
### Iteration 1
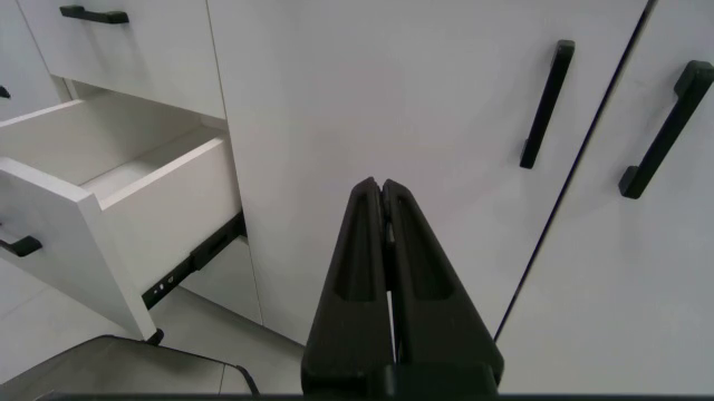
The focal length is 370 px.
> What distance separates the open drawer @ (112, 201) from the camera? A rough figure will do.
15 inches
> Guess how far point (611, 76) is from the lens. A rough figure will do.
11 inches
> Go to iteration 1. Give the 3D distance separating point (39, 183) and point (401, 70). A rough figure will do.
15 inches

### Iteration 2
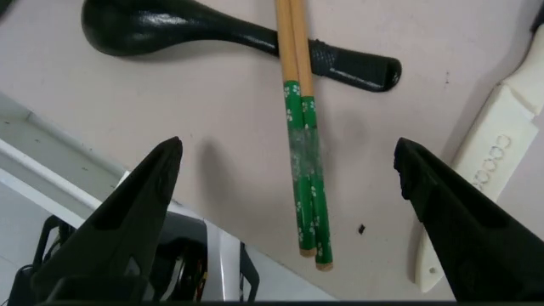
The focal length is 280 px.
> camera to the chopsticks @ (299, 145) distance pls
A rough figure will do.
5 inches
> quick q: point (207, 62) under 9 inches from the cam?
yes
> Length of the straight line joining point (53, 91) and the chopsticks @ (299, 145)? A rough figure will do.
6 inches

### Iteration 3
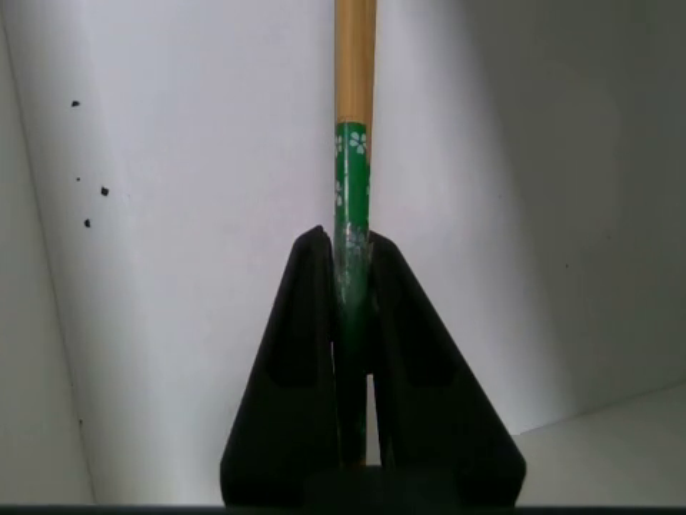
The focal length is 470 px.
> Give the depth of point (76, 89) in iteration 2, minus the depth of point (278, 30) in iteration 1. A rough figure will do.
-8 inches

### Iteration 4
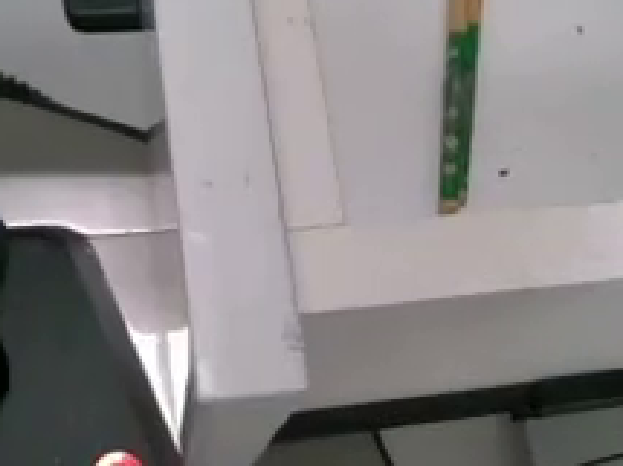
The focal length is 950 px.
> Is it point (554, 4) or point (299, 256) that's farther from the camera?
point (554, 4)
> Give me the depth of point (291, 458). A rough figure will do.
17 inches
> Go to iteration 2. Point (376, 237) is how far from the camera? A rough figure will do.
6 inches

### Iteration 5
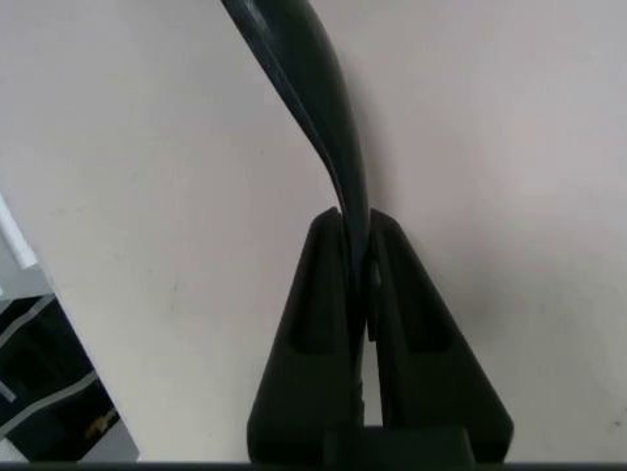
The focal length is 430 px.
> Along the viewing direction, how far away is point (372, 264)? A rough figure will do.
4 inches
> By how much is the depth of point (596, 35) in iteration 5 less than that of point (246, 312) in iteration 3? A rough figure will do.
2 inches
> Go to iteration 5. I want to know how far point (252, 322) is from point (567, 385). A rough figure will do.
4 inches
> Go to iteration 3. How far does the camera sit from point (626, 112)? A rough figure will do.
10 inches
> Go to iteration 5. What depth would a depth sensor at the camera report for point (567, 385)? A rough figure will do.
5 inches
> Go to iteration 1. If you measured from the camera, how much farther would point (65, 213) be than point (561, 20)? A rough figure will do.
3 inches
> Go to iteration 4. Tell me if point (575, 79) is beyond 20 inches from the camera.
no
